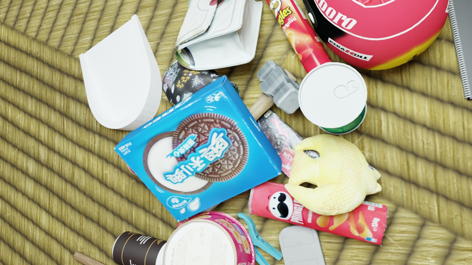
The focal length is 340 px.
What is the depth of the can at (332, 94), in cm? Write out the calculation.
Opposite edges: (333, 62), (333, 134)
Physical size across the line of sight ≈ 12.3 cm
Size in pixels = 134 − 62 = 72 px
Depth = focal length × physical size ÷ size in pixels = 340 × 12.3 ÷ 72 = 58.1 cm
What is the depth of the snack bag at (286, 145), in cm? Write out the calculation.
Opposite edges: (266, 112), (316, 159)
Physical size across the line of sight ≈ 13.5 cm
Size in pixels = √((316 − 266)² + (159 − 112)²) = 69 px
Depth = focal length × physical size ÷ size in pixels = 340 × 13.5 ÷ 69 = 66.5 cm
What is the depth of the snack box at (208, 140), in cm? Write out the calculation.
Opposite edges: (144, 184), (254, 118)
Physical size across the line of sight ≈ 23.3 cm
Size in pixels = √((254 − 144)² + (184 − 118)²) = 128 px
Depth = focal length × physical size ÷ size in pixels = 340 × 23.3 ÷ 128 = 61.9 cm
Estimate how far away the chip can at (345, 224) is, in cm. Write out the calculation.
Opposite edges: (249, 194), (385, 227)
Physical size across the line of sight ≈ 25.2 cm
Size in pixels = √((385 − 249)² + (227 − 194)²) = 140 px
Depth = focal length × physical size ÷ size in pixels = 340 × 25.2 ÷ 140 = 61.2 cm
